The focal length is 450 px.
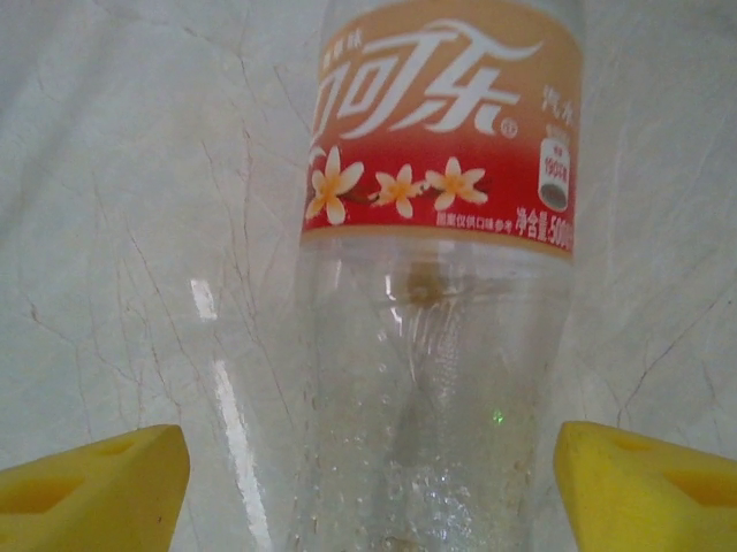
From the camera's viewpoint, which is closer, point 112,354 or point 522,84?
point 522,84

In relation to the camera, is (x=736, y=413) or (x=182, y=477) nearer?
(x=182, y=477)

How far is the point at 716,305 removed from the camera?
0.419 ft

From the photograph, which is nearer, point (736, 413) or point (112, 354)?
point (736, 413)

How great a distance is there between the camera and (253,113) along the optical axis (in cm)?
14.9

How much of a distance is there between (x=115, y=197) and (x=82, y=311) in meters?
0.040

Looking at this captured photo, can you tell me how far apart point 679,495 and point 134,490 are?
0.082 meters

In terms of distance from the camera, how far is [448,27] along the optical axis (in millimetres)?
81

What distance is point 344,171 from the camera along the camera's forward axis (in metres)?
0.085

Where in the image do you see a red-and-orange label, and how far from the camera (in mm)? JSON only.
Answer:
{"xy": [438, 150], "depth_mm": 79}

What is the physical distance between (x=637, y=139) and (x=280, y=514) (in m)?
0.156

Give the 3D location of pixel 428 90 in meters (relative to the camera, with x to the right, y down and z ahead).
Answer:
(0.012, -0.033, 0.080)

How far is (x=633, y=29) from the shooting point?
0.137 meters

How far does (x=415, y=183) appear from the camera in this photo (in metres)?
0.079

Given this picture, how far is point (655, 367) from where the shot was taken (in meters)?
0.128

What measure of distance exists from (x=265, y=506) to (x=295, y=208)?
9.3 cm

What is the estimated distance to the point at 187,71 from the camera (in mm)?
153

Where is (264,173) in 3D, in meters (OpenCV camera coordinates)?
(-0.032, -0.034, 0.147)
